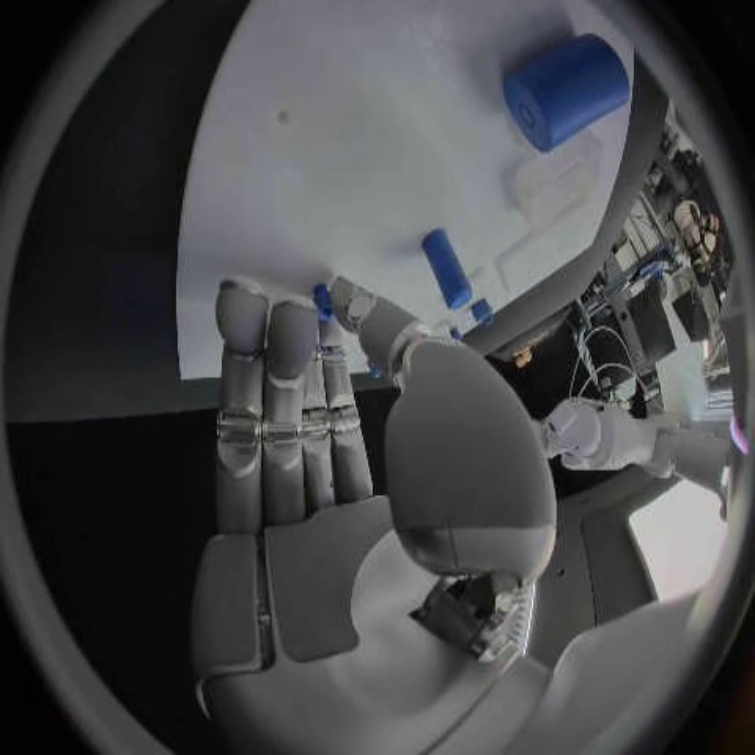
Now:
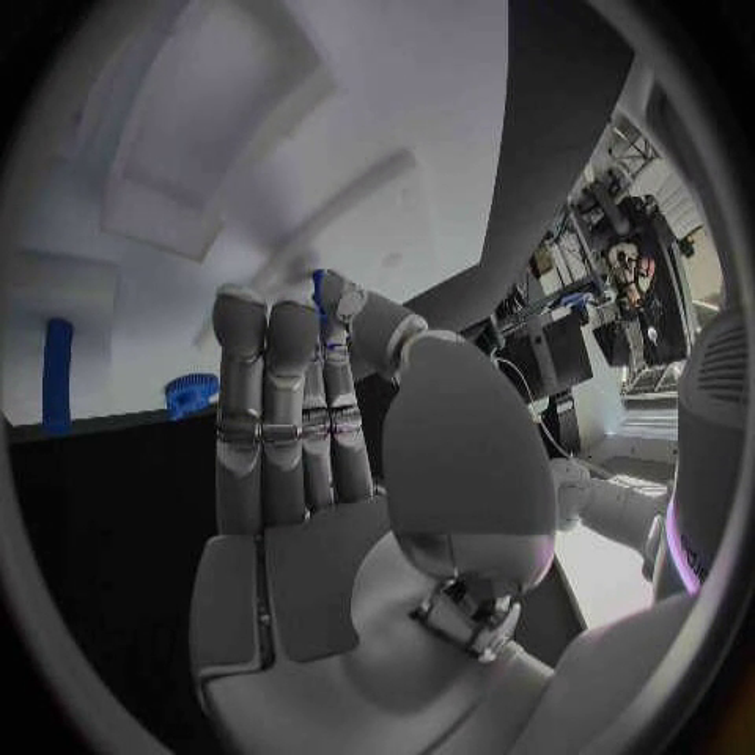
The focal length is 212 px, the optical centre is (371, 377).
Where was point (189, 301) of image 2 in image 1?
[474, 258]
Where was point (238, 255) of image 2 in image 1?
[512, 235]
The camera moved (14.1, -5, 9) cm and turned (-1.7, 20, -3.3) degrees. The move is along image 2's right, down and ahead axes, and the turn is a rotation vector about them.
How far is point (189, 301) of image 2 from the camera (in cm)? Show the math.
Match in image 1: (474, 258)
Lens distortion: too large to triangulate
Depth ≈ 9.3 cm
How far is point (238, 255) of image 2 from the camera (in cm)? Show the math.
Match in image 1: (512, 235)
Lens distortion: too large to triangulate
Depth ≈ 8.8 cm
